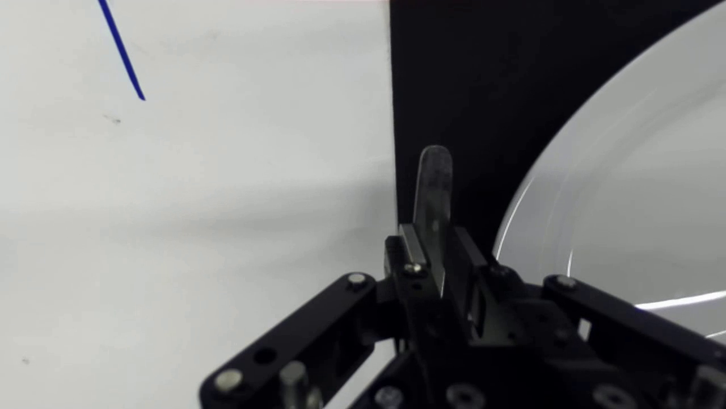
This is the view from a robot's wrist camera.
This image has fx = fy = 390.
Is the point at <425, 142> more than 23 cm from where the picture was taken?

No.

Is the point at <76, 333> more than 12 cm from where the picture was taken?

Yes.

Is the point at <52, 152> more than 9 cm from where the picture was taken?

Yes.

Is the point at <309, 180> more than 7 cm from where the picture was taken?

Yes.

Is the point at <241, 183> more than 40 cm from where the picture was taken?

No.

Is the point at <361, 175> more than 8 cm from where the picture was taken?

Yes.

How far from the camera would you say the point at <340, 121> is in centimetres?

16.8

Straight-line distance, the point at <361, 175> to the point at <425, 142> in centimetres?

3.3

